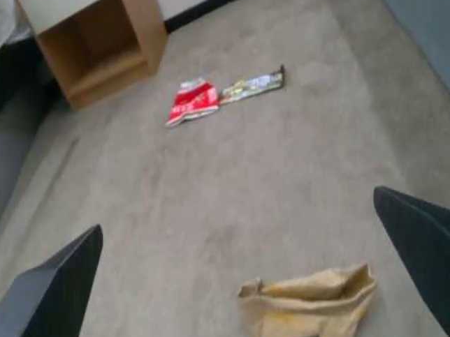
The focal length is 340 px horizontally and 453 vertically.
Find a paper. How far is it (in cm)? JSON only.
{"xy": [306, 308], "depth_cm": 46.0}
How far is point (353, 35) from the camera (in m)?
0.925
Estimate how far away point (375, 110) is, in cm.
70.8
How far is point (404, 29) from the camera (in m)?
0.822
